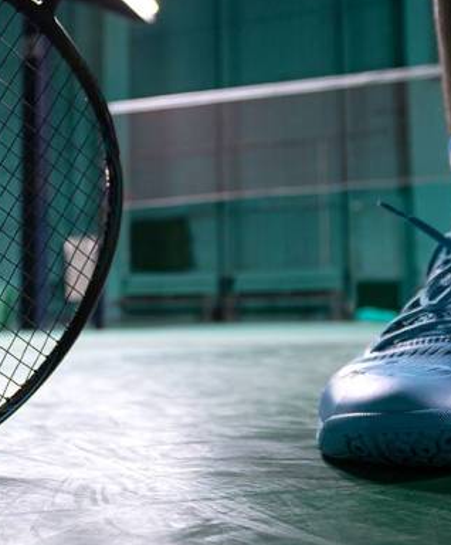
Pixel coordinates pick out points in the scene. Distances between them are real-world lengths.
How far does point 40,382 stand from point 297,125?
14.9 ft

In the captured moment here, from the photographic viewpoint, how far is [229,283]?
605cm

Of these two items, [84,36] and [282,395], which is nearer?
[282,395]

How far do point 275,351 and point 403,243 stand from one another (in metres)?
4.45

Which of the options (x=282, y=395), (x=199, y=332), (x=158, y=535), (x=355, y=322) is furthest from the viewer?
(x=355, y=322)

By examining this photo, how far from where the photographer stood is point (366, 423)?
1.68 ft

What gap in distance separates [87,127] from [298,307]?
1875mm

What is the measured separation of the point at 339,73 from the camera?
21.1ft

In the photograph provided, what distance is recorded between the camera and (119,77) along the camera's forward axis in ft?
21.8

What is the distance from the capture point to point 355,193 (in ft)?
20.6

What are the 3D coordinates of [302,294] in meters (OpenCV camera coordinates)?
(0.50, 0.14, 5.97)

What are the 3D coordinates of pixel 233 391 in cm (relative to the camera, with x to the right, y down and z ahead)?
(1, 13, 104)

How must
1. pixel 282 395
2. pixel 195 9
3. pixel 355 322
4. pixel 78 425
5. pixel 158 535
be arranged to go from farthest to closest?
1. pixel 195 9
2. pixel 355 322
3. pixel 282 395
4. pixel 78 425
5. pixel 158 535

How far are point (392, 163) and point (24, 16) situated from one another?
4.05 metres

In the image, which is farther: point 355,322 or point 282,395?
point 355,322

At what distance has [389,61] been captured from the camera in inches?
247

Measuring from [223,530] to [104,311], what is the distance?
380cm

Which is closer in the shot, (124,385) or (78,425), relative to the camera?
(78,425)

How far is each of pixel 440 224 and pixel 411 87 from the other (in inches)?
80.7

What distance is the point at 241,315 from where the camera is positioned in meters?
6.28

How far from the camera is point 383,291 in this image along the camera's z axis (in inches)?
202

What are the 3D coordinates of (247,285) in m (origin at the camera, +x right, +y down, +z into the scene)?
(0.14, 0.08, 5.97)

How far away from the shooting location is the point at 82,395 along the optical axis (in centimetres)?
102
